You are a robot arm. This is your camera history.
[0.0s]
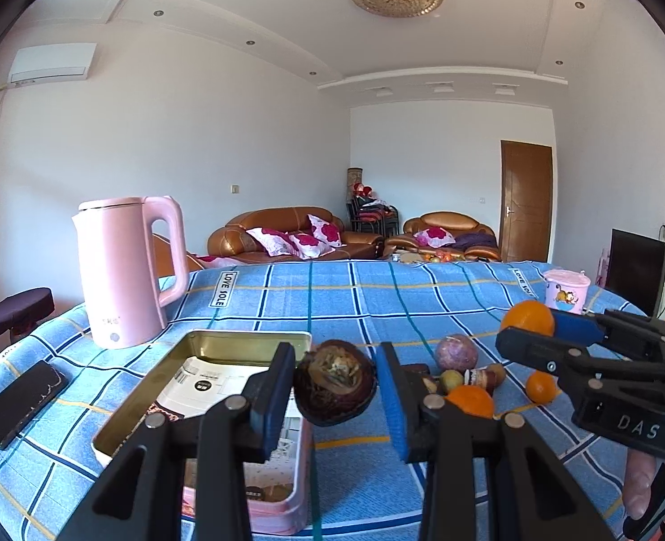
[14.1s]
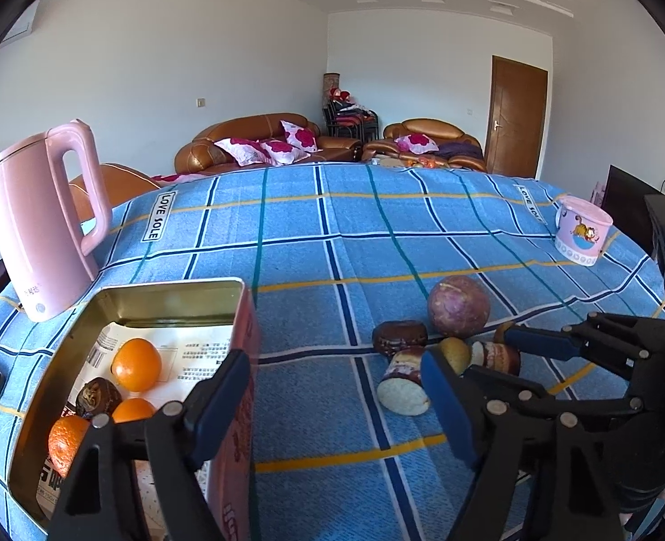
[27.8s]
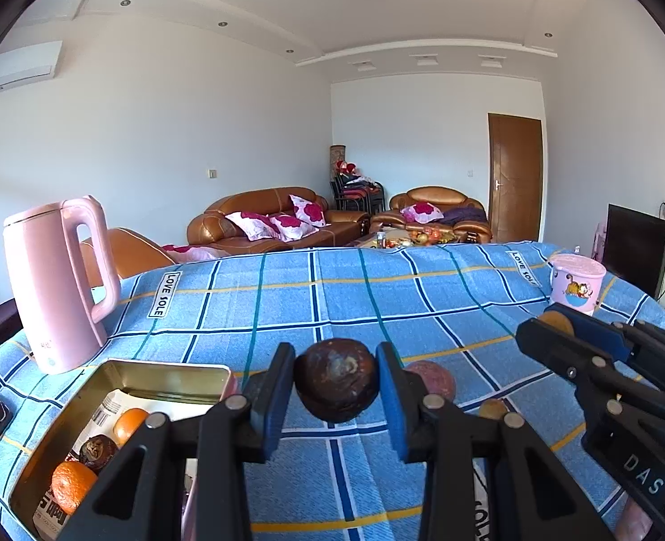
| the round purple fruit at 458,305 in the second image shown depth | 0.6 ft |
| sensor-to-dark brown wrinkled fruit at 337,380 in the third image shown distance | 0.3 ft |
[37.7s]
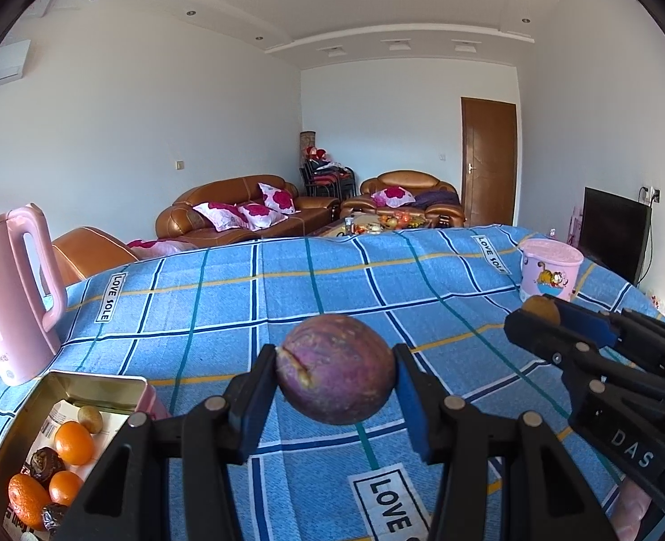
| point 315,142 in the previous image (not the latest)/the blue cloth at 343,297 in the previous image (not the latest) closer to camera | the blue cloth at 343,297 in the previous image (not the latest) |
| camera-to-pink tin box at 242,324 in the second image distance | 0.5 ft |
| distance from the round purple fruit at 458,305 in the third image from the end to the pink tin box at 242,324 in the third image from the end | 0.5 ft |
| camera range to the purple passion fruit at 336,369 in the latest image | 0.3 ft |
